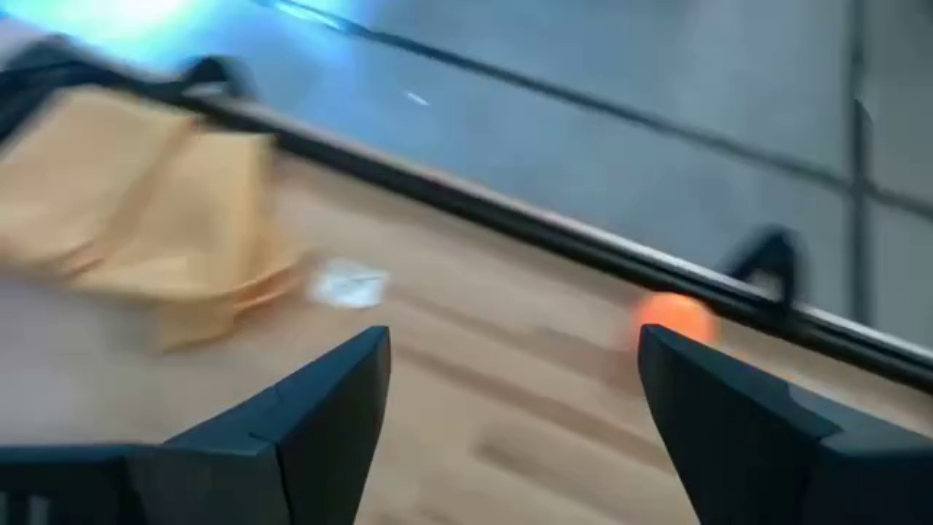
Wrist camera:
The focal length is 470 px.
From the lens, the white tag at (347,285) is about 0.39 m away.
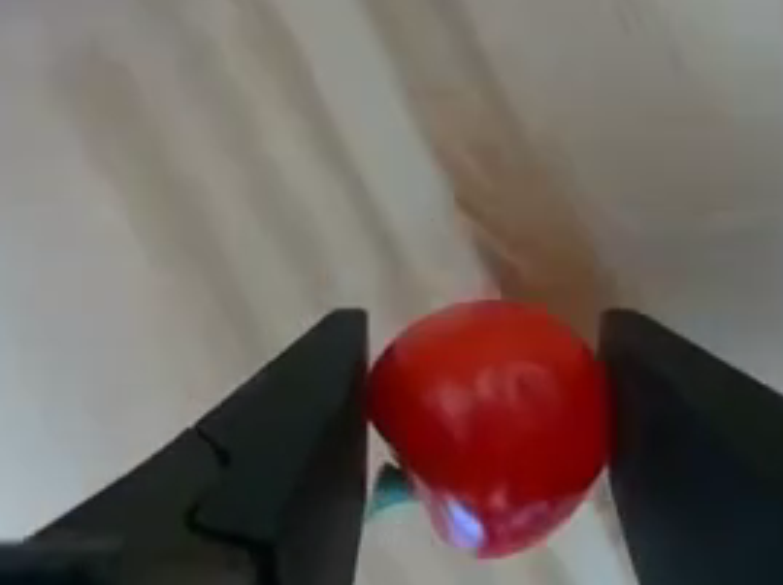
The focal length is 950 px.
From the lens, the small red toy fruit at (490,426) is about 0.09 m away.
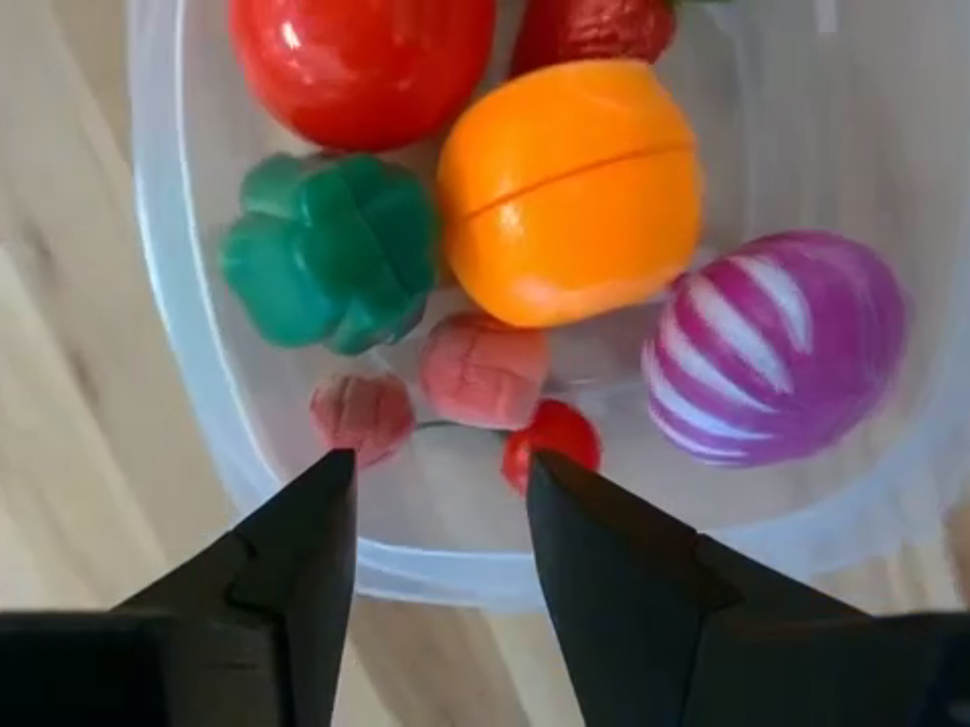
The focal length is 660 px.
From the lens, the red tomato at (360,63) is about 0.12 m away.
